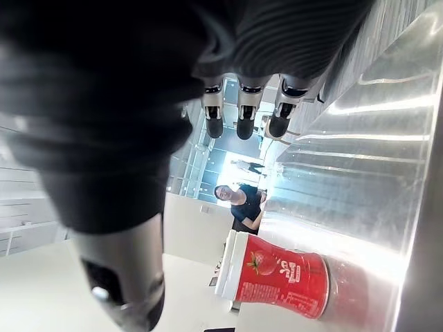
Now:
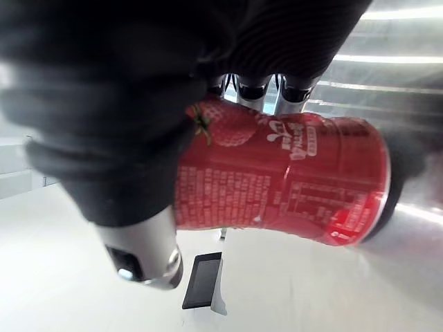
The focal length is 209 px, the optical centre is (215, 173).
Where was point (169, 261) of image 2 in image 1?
on the gripper
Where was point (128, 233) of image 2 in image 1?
on the gripper
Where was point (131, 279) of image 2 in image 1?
on the gripper
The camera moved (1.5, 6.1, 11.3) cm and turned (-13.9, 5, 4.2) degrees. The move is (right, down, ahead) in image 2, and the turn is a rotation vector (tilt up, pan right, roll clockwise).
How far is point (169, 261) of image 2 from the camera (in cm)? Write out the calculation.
Match in image 1: it moves with the camera, so can't triangulate
Estimated depth ~ 7.9 cm
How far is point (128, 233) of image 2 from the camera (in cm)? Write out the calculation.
Match in image 1: it moves with the camera, so can't triangulate
Estimated depth ~ 6.5 cm
